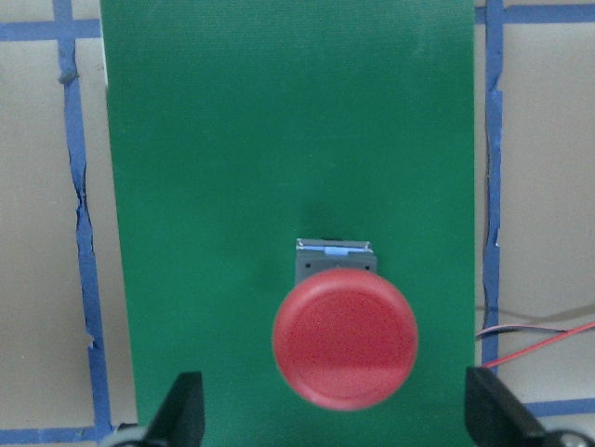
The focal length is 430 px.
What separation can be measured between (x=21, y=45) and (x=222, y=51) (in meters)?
0.144

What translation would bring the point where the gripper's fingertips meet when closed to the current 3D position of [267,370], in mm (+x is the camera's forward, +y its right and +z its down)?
(27, -26, 5)

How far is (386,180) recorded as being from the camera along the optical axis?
0.178 meters

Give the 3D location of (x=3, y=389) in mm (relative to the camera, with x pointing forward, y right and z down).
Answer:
(258, -182, 102)

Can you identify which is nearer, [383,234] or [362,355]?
[362,355]

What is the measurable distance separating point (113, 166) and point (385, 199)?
0.112 meters

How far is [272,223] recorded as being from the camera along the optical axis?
179 mm

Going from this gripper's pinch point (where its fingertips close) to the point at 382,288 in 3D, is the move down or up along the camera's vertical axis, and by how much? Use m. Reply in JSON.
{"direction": "up", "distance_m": 0.037}

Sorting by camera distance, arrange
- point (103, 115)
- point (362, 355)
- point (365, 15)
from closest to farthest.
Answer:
point (362, 355) < point (365, 15) < point (103, 115)

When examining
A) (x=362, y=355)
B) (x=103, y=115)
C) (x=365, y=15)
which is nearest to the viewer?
(x=362, y=355)

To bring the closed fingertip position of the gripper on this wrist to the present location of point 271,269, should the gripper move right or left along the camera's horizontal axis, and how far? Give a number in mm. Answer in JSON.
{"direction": "left", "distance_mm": 24}

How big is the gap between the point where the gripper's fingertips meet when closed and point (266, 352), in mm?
37

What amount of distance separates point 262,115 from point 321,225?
0.168ft

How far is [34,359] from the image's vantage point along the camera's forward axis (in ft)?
0.843

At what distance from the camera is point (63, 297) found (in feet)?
0.830

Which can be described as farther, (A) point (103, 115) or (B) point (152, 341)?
(A) point (103, 115)

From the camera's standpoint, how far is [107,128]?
243 mm

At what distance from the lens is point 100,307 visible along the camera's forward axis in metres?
0.254

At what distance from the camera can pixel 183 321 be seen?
0.183 metres

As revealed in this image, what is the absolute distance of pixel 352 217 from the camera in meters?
0.180

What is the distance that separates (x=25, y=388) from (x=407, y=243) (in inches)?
9.61

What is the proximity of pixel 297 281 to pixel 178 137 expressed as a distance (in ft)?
0.248

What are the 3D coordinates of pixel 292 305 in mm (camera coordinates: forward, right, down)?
(150, -4, 30)

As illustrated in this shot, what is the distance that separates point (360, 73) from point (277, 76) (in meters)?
0.033

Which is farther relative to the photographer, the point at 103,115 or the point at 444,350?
the point at 103,115

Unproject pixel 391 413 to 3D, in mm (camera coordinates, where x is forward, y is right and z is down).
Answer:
(190, 39, 85)

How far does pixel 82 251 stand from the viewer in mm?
250
